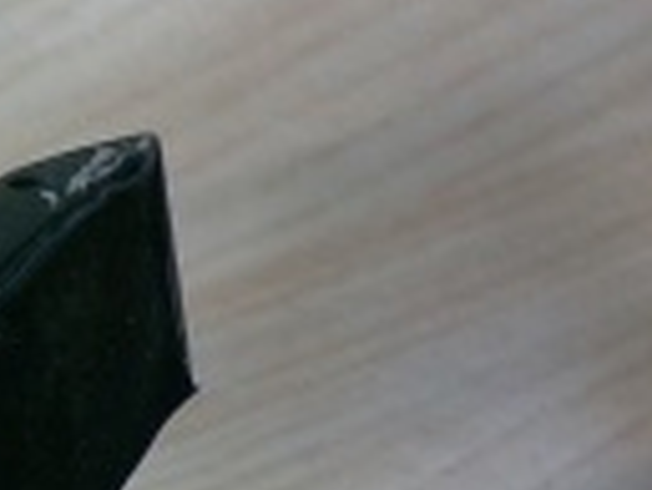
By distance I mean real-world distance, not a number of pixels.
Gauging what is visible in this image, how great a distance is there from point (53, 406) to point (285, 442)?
0.235ft

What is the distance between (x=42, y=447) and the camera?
0.265 feet

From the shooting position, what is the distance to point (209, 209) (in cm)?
14.2

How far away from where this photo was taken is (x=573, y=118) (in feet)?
0.410

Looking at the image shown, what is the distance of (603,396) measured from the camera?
0.445 feet

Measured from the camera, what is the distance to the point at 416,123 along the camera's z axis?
0.429 ft

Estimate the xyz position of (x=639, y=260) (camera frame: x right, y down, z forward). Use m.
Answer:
(0.037, 0.002, 0.128)

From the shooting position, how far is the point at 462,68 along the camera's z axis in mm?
127

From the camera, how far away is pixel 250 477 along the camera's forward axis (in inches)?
6.06

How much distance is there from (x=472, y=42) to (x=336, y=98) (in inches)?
0.70

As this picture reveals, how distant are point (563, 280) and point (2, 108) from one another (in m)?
0.071

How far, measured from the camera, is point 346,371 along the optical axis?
0.144 m

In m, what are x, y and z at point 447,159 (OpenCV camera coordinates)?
(0.015, -0.010, 0.131)

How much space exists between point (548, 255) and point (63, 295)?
0.218ft

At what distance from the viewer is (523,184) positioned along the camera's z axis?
12.9cm

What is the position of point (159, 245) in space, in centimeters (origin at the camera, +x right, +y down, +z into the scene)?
(-1.3, 0.0, 9.4)
